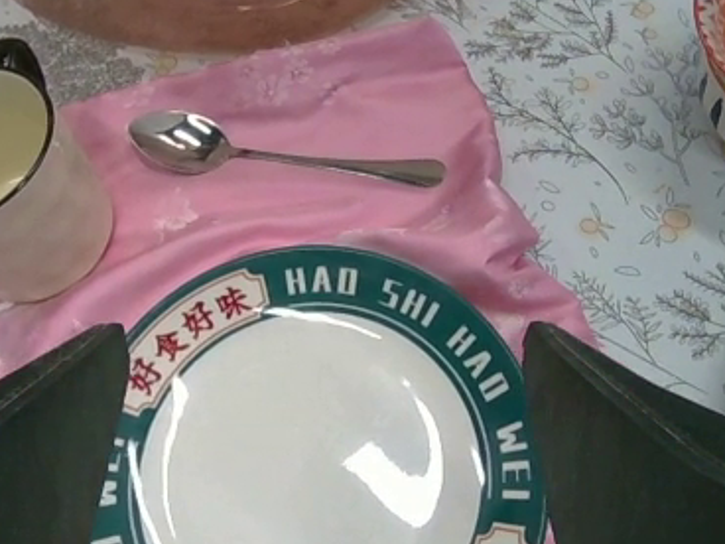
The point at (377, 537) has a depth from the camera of 0.320 metres.
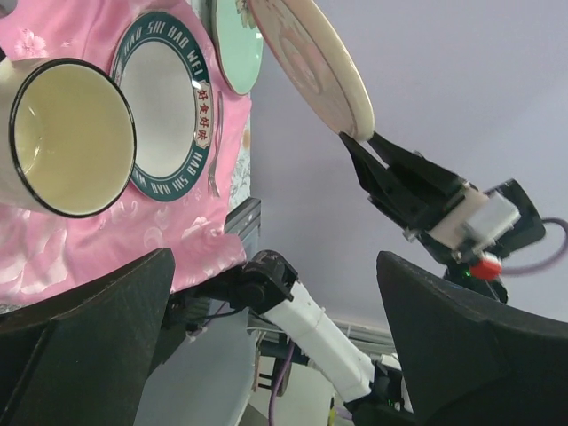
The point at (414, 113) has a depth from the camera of 0.644 metres.
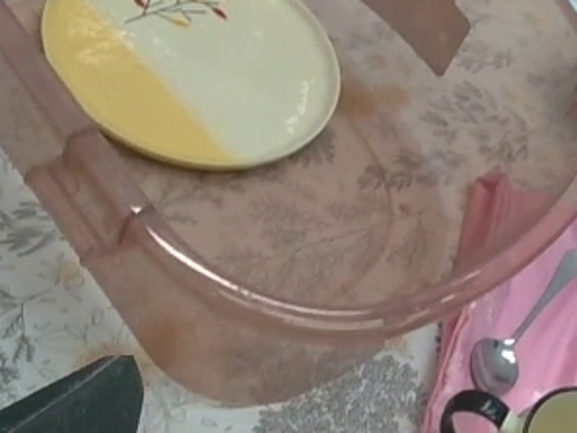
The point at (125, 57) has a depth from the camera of 0.541 metres.
